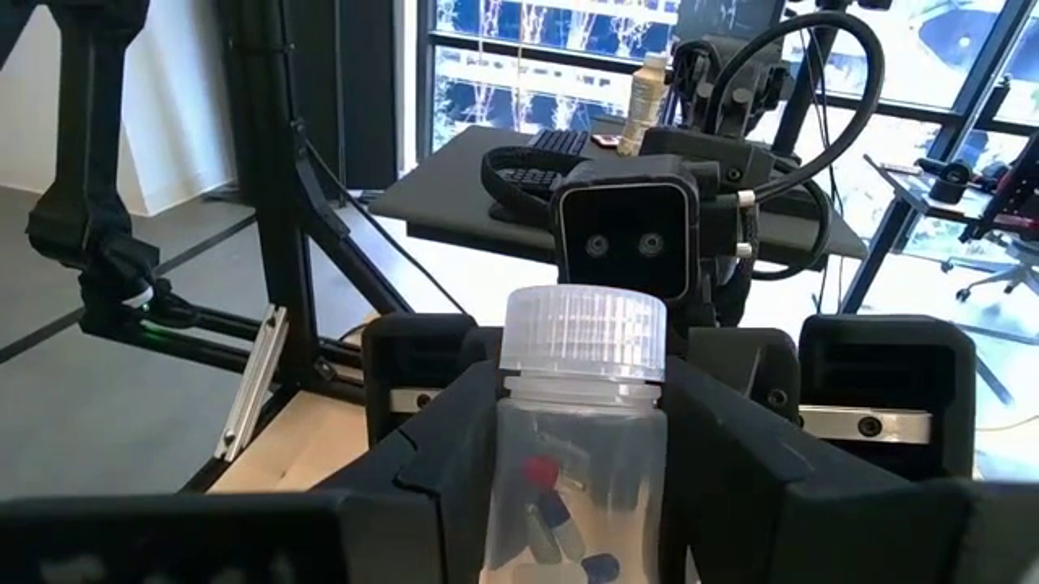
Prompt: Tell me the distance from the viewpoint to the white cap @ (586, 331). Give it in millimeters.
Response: 92 millimetres

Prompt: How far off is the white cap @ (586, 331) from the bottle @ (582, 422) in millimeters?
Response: 16 millimetres

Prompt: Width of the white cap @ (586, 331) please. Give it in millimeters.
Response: 16 millimetres

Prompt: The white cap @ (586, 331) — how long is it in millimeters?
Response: 30 millimetres

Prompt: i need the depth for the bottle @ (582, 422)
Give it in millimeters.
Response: 89 millimetres

